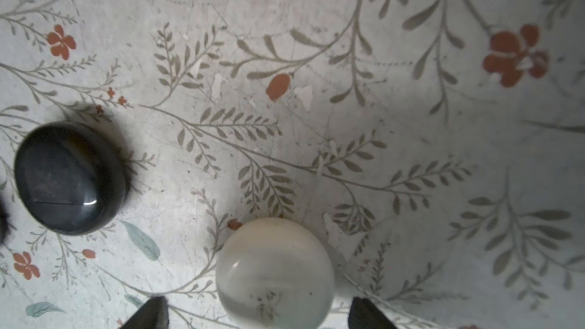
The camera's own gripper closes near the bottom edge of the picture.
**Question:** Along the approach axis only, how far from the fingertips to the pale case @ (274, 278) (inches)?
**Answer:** 0.2 in

